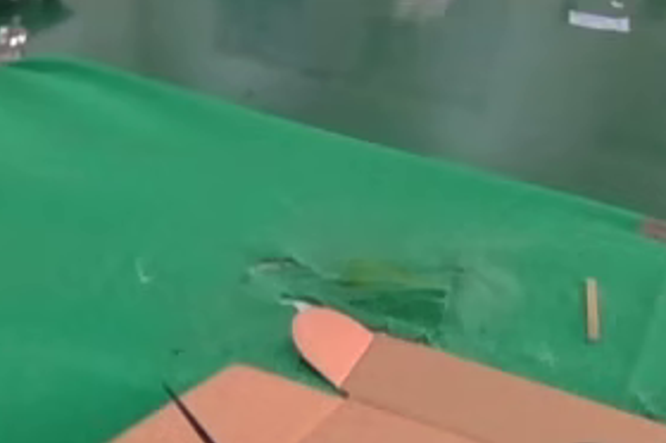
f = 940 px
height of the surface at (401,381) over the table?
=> approx. 0 millimeters
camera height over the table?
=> approx. 273 millimeters
